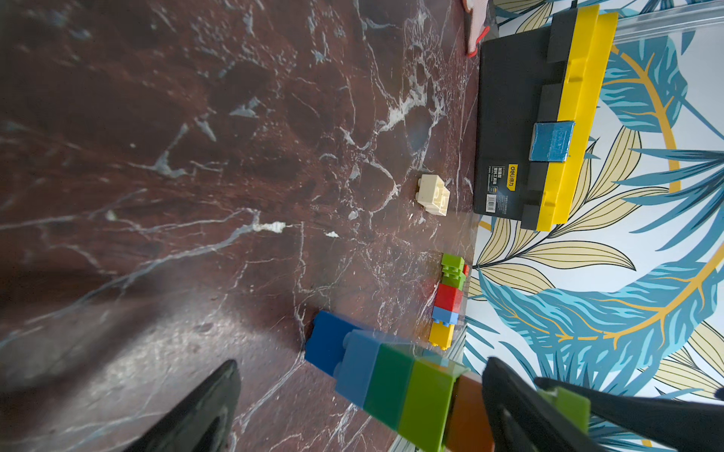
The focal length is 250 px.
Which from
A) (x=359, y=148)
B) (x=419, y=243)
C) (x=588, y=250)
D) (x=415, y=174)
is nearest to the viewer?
(x=359, y=148)

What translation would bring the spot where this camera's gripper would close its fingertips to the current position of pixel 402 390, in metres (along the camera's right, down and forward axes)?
(0.020, 0.024, 0.027)

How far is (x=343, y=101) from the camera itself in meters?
0.176

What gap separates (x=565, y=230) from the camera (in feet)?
2.120

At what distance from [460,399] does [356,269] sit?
121mm

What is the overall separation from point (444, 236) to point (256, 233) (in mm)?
362

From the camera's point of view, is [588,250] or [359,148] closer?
[359,148]

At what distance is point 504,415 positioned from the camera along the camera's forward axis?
8.2 centimetres

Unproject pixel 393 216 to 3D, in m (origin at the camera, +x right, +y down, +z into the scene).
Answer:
(0.034, -0.009, 0.266)

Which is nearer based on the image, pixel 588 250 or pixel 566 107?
pixel 566 107

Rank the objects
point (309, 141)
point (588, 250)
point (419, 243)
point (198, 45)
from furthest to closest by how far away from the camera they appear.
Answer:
point (588, 250) > point (419, 243) > point (309, 141) > point (198, 45)

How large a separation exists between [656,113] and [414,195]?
0.663 meters

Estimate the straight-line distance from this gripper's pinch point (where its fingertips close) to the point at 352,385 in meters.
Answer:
0.049

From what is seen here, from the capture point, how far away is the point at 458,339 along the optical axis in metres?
0.691

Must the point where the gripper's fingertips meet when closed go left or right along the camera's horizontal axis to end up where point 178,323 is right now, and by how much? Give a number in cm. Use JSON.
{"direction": "left", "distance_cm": 7.8}

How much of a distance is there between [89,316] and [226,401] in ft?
0.176

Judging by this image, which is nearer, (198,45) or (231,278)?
(198,45)

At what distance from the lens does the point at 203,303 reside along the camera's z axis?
11.6 cm

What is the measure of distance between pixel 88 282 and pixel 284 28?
133 millimetres

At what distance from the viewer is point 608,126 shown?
598 millimetres

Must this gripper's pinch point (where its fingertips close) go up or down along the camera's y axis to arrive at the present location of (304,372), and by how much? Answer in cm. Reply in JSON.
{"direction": "down", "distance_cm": 4.8}

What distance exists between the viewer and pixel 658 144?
0.553 meters

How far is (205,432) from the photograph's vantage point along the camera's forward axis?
7.5 cm

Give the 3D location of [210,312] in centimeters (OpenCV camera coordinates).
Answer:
(-7.1, 3.8, 11.9)

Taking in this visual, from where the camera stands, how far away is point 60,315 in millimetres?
80

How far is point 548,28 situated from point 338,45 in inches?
16.72

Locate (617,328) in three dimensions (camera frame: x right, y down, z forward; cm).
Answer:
(60.2, 22.8, 59.5)
